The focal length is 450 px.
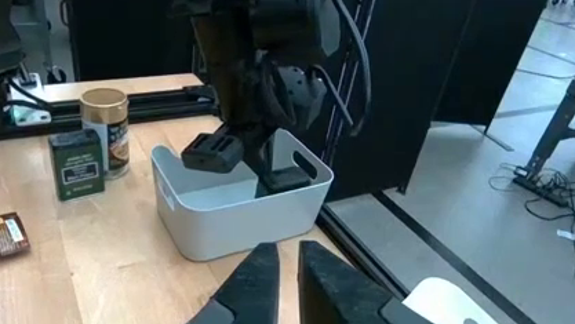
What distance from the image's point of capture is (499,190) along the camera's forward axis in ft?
8.055

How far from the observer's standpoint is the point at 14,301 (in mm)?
401

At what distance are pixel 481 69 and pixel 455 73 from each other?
18.8 cm

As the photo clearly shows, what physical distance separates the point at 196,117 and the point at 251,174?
0.201m

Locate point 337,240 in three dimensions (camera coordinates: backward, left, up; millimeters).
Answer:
(-551, -59, -97)

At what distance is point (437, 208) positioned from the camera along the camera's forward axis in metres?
2.194

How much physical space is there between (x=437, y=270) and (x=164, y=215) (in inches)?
60.43

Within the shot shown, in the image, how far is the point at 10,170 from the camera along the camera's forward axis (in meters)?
0.567

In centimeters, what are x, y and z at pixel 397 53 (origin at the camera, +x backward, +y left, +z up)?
(-173.1, -40.6, 40.5)

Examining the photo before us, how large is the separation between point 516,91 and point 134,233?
12.991ft

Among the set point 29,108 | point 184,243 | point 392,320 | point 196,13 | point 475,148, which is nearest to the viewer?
point 392,320

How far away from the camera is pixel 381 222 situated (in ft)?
6.626

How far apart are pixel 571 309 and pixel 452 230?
513 millimetres

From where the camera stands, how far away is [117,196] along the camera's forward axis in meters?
0.560

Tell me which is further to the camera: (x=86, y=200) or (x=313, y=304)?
(x=86, y=200)

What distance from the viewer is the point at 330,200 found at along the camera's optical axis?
2.032 meters

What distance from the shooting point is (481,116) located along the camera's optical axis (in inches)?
119.02

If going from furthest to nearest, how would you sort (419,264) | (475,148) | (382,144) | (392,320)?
(475,148) > (382,144) > (419,264) > (392,320)

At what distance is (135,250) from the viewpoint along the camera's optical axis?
19.15 inches

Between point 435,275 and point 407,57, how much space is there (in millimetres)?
848

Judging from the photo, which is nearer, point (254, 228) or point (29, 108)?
point (254, 228)

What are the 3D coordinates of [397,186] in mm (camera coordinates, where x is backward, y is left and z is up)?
(-2229, -529, -123)

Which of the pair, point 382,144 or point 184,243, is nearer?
point 184,243
